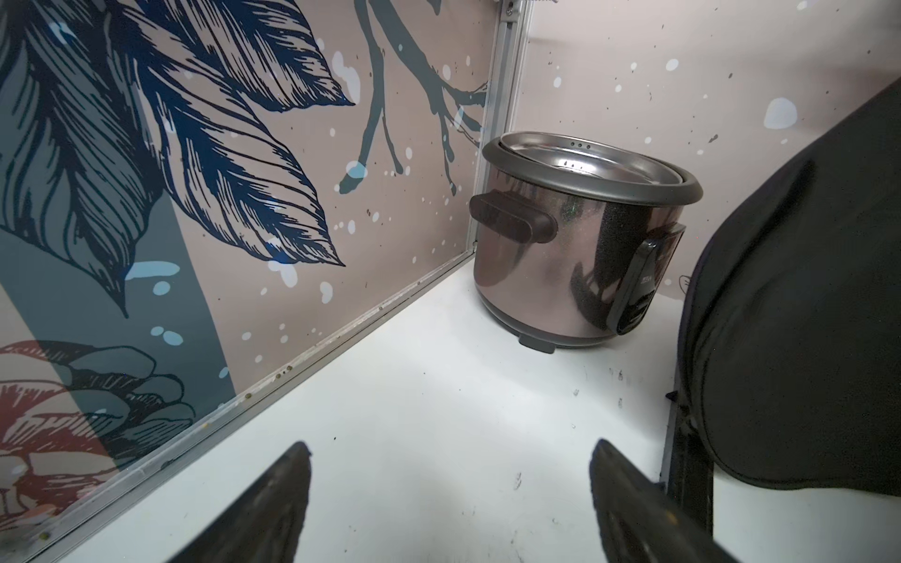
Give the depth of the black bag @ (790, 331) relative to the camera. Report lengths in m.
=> It's 0.191 metres away.
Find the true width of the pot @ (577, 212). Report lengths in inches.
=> Somewhere near 7.0 inches.
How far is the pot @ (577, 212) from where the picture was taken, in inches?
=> Close to 10.0 inches.
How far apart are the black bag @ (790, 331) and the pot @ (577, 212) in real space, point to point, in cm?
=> I'd say 14.4 centimetres.
